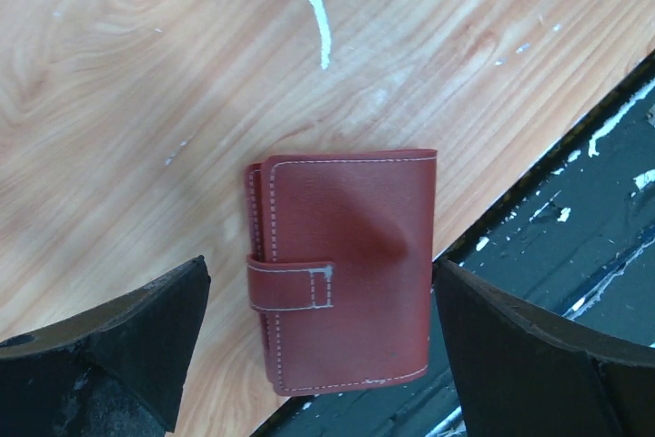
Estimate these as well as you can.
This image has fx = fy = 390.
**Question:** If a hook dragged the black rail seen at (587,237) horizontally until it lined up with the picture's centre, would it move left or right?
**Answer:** left

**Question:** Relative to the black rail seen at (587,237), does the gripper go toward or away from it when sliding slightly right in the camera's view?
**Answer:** toward

